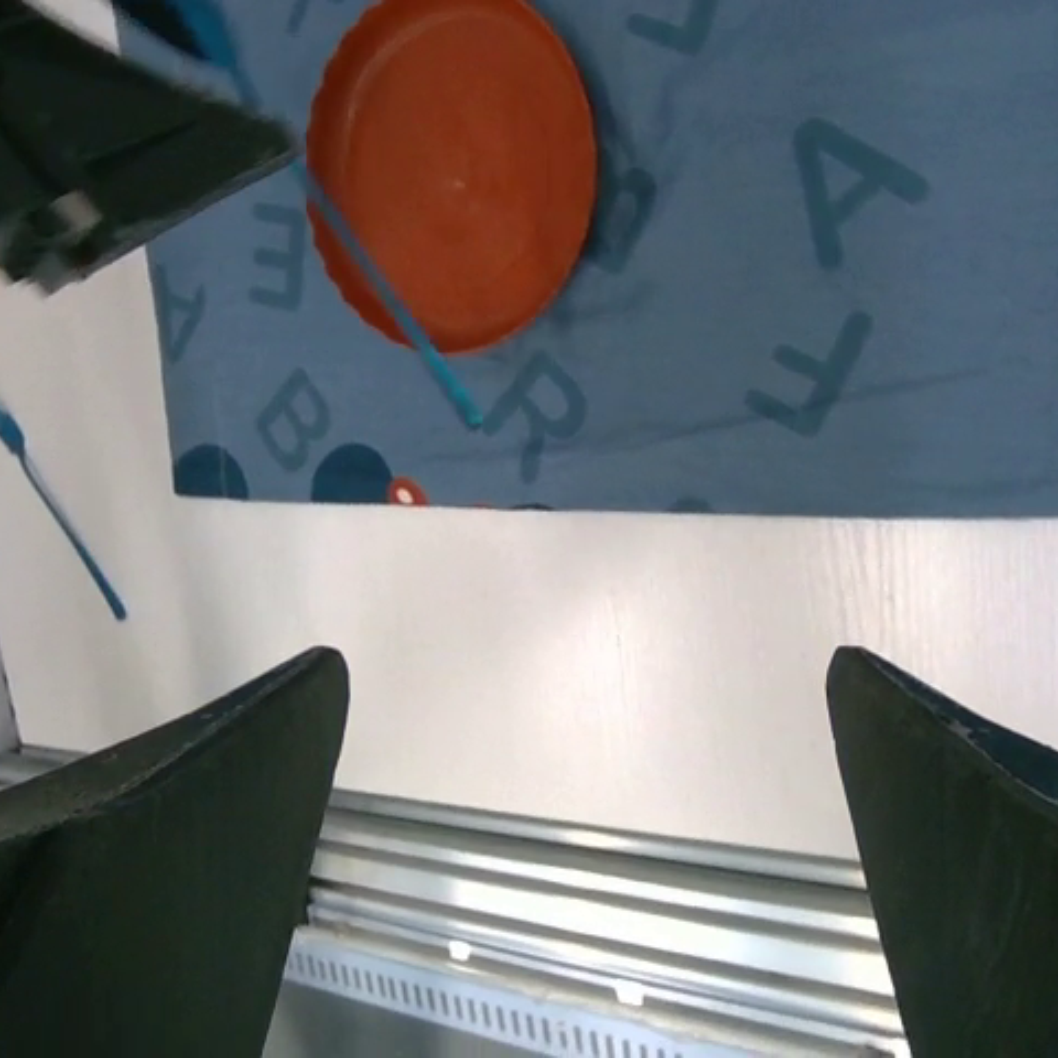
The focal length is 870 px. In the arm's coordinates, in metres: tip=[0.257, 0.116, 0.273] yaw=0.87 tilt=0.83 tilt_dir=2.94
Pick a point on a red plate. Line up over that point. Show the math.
Red plate: pixel (452, 142)
Spot straight below the gripper: (865, 496)
Offset right in the picture ~ -0.209 m
Offset up in the picture ~ 0.167 m
Picture right, in the arm's axes = (cos(yaw), sin(yaw)) = (cos(0.87), sin(0.87)) = (0.645, 0.764)
Picture up, in the arm's axes = (-sin(yaw), cos(yaw)) = (-0.764, 0.645)
Move = offset right * picture right + offset up * picture up = -0.209 * (0.645, 0.764) + 0.167 * (-0.764, 0.645) = (-0.262, -0.052) m
Goal = tip + move = (0.257, 0.116) + (-0.262, -0.052) = (-0.005, 0.064) m
Length of the move = sqrt((-0.262)**2 + (-0.052)**2) = 0.267 m
Lined up already (within 0.02 m)? 0.267 >= 0.02, so no
